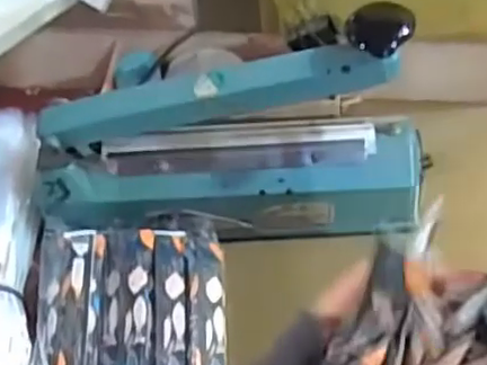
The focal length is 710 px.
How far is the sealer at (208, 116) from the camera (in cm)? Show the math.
Opposite edges: (38, 166), (420, 134)
Real size ≈ 28.9 cm
Size in pixels = √((420 - 38)² + (166 - 134)²) = 383 px
Distance from the camera = focal length · real size / size in pixels = 710 · 28.9 / 383 = 53.6 cm
